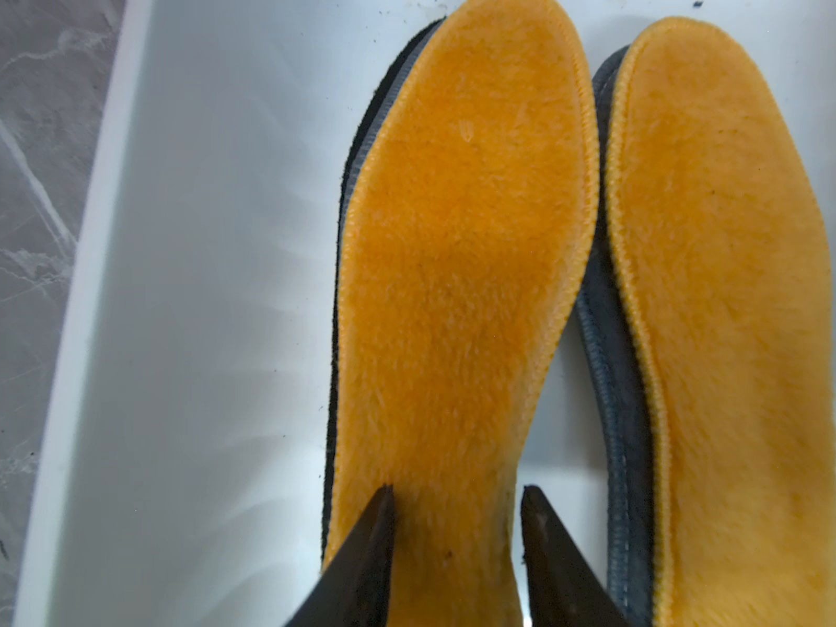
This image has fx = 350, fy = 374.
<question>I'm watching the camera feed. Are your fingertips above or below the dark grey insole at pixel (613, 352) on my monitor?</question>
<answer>In the picture, the fingertips are below the dark grey insole at pixel (613, 352).</answer>
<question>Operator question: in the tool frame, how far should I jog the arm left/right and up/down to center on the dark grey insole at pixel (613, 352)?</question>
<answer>The alignment correction needed for the dark grey insole at pixel (613, 352) in the gripper frame is 5.0cm right and 2.4cm up.</answer>
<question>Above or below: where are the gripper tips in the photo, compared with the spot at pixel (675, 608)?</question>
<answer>The gripper tips appear above the spot at pixel (675, 608) in the photo.</answer>
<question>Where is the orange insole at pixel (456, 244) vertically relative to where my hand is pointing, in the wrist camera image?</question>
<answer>In the wrist camera image, the vertical offset of the orange insole at pixel (456, 244) from the gripper's pointing line is 5.8cm up.</answer>
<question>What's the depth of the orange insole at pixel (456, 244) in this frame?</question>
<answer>Measured from the camera, the orange insole at pixel (456, 244) is 10.1cm away.</answer>
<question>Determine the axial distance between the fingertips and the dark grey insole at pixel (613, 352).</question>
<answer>Along the gripper's pointing direction, the dark grey insole at pixel (613, 352) lies ahead of the fingertips by 3.5cm.</answer>
